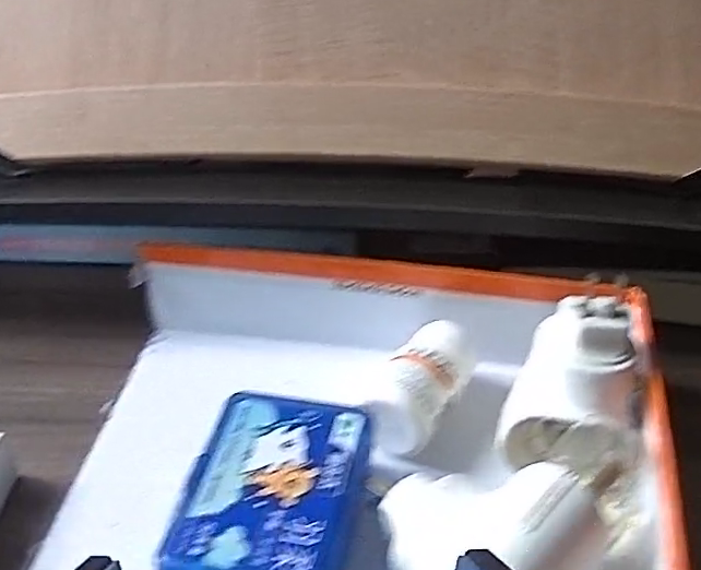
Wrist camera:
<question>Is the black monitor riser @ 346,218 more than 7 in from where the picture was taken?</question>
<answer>yes</answer>
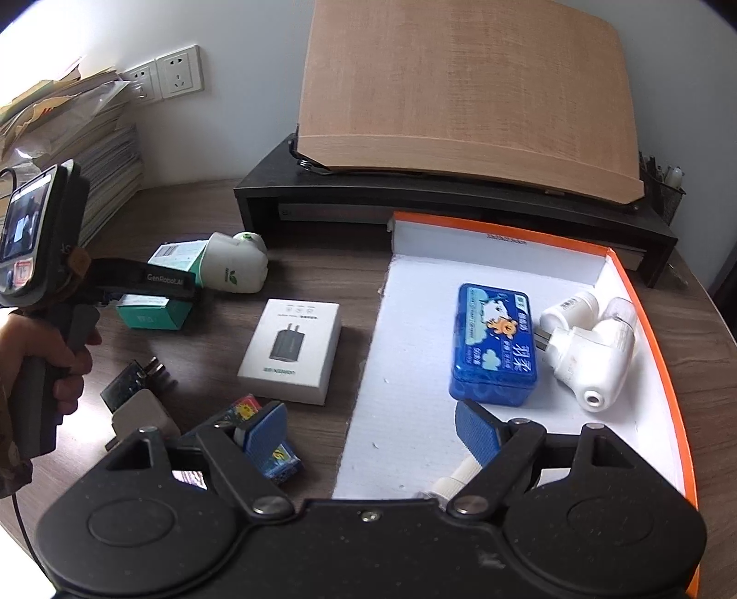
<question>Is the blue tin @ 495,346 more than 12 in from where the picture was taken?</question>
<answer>no</answer>
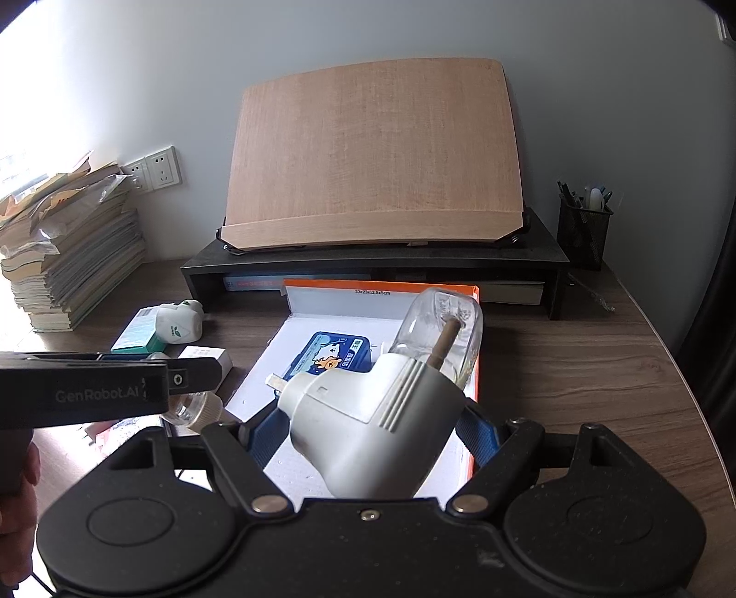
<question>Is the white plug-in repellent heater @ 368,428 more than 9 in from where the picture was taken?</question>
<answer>no</answer>
